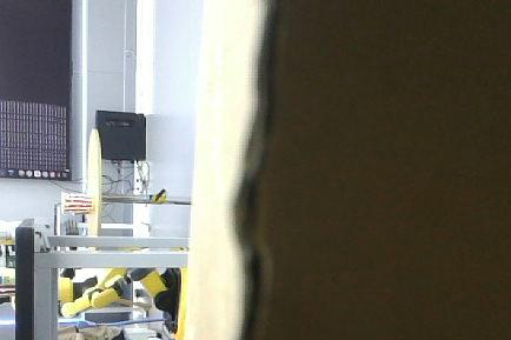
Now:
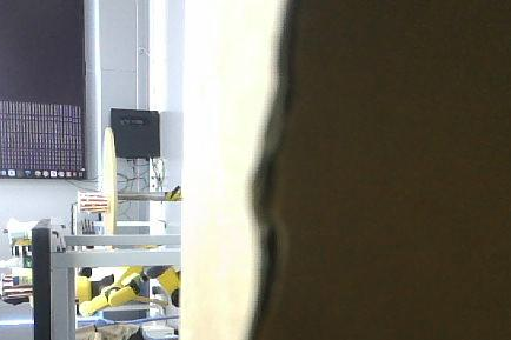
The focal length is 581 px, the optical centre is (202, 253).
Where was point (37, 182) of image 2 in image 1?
[20, 182]
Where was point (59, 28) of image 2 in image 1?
[46, 27]
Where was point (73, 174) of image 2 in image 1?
[57, 175]
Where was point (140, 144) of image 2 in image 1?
[126, 146]
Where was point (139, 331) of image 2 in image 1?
[121, 333]
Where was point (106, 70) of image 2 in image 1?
[93, 70]
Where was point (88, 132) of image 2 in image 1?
[74, 133]
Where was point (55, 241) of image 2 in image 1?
[39, 241]
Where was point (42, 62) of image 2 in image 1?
[28, 61]
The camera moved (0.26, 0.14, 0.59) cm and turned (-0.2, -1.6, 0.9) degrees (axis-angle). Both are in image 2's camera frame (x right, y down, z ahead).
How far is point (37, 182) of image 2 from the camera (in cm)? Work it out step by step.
In image 1: (20, 182)
Lens distortion: small
Without the rotation = (20, 182) rotated by (0.2, 1.6, -0.9) degrees = (36, 183)
Parallax in x = 36 - 37 = -1 px, too small to triangulate
Depth: about 534.5 cm
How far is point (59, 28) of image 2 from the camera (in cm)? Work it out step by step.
In image 1: (46, 27)
Lens distortion: small
Without the rotation = (46, 27) rotated by (0.2, 1.6, -0.9) degrees = (60, 29)
Parallax in x = 60 - 59 = 1 px, too small to triangulate
Depth: about 511.6 cm
